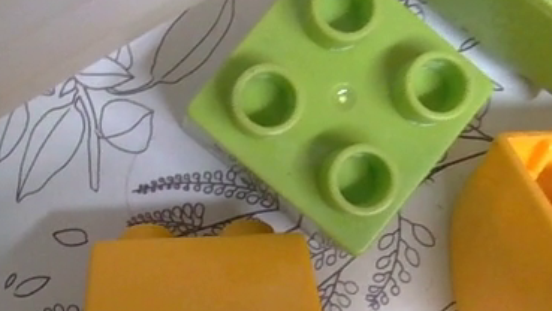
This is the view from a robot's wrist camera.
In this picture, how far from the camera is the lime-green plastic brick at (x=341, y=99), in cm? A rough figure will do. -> That's 8 cm.
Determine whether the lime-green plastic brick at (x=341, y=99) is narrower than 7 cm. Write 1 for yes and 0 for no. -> 1
